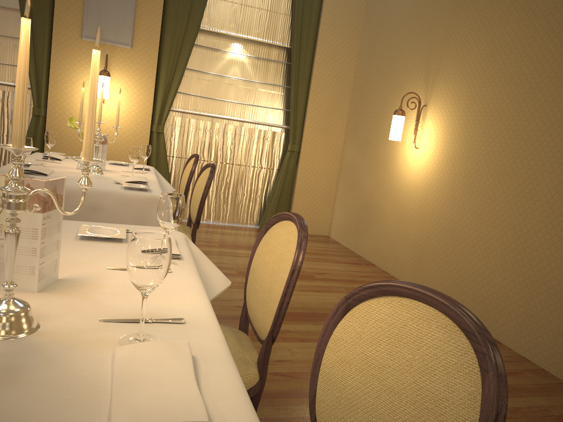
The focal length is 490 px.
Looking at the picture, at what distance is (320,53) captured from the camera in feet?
19.7

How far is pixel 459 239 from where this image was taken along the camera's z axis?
13.1 ft

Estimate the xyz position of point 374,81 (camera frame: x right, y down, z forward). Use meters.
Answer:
(1.07, -1.51, 5.65)

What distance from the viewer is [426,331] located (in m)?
0.95

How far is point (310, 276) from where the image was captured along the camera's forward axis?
174 inches

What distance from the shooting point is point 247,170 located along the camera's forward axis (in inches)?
244

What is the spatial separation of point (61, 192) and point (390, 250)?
412 centimetres

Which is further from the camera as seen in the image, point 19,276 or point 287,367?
point 287,367

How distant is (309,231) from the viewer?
640cm

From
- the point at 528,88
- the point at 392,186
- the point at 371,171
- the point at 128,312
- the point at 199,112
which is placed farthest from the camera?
the point at 199,112

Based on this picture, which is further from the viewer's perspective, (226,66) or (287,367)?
(226,66)

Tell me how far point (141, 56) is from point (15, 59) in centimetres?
133

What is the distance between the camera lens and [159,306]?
1.20 meters

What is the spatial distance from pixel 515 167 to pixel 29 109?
4.88 meters

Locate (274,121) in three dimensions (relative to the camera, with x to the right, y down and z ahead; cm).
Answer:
(-9, -115, 622)

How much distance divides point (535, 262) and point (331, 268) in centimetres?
199

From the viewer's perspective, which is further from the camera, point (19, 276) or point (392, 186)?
point (392, 186)

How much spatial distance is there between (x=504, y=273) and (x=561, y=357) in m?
0.68

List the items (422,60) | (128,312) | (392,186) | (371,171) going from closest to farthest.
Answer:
1. (128,312)
2. (422,60)
3. (392,186)
4. (371,171)

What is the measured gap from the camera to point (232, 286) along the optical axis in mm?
3834

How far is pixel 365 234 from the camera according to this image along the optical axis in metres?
5.51

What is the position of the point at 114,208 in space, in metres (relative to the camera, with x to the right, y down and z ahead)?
(-0.99, -0.01, 2.89)

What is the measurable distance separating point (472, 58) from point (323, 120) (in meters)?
2.37
